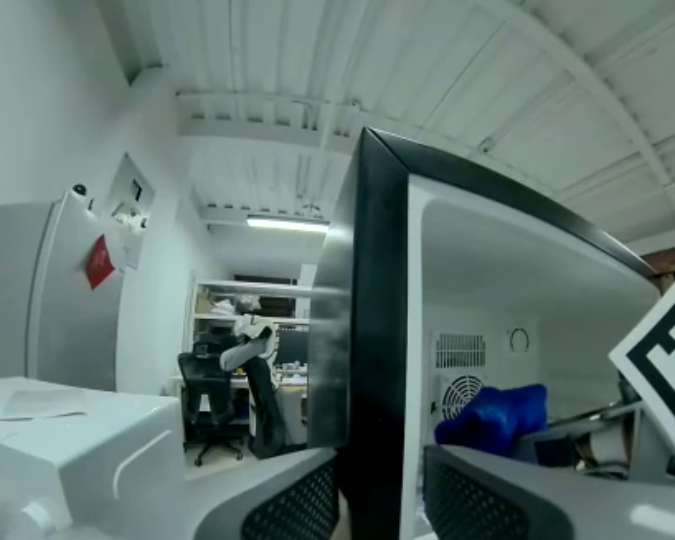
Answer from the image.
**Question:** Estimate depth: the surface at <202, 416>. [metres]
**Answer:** About 2.06 metres

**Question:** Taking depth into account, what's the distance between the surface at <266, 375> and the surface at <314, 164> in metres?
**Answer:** About 2.09 metres

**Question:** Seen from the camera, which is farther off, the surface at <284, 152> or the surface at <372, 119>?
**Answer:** The surface at <284, 152>

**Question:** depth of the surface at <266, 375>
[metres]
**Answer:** About 1.47 metres

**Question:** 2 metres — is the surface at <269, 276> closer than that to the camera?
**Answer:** No

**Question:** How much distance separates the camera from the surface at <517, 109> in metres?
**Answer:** About 1.56 metres

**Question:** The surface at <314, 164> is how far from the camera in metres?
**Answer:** About 2.60 metres

